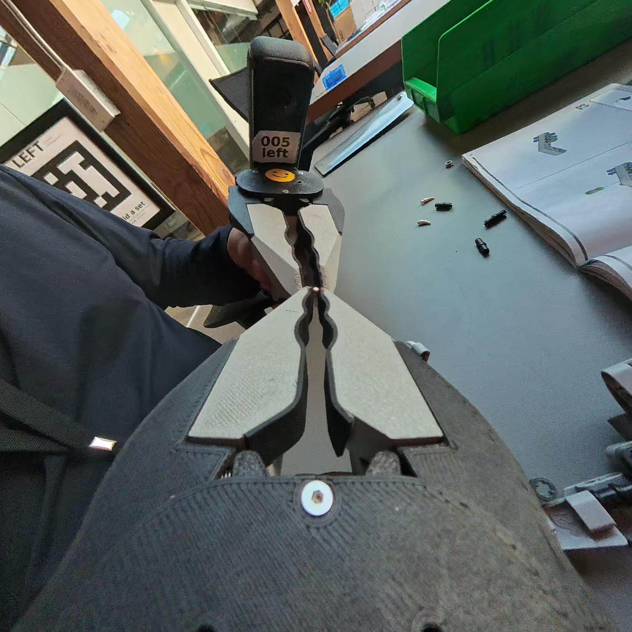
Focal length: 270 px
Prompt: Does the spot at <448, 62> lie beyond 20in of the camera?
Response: no

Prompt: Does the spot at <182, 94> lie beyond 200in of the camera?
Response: no

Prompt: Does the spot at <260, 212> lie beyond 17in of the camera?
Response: no

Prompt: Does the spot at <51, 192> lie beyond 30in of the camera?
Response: no

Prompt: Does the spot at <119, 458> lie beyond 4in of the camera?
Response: no

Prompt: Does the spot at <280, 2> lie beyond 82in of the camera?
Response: yes

